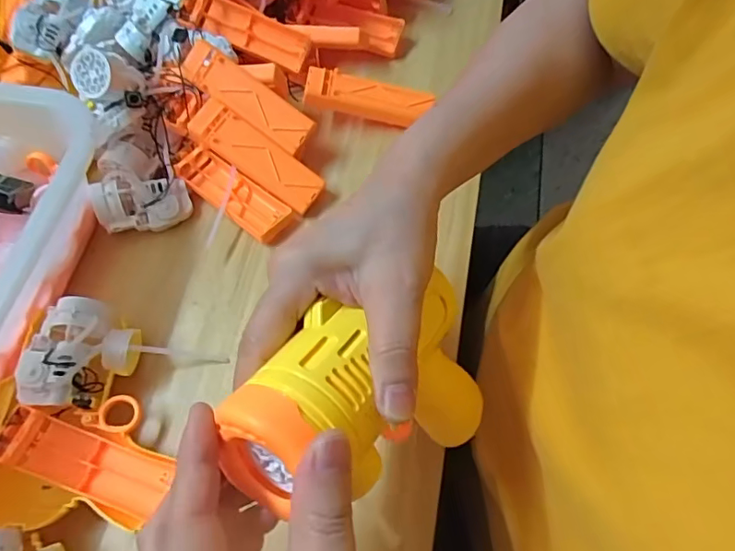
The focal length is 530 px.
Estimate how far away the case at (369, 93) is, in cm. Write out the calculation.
Opposite edges: (305, 82), (425, 112)
Real size ≈ 10.2 cm
Size in pixels = √((425 − 305)² + (112 − 82)²) = 124 px
Distance = focal length × real size / size in pixels = 530 × 10.2 / 124 = 43.6 cm
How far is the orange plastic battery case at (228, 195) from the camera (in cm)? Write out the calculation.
Opposite edges: (181, 155), (285, 233)
Real size ≈ 10.1 cm
Size in pixels = √((285 − 181)² + (233 − 155)²) = 130 px
Distance = focal length × real size / size in pixels = 530 × 10.1 / 130 = 41.2 cm
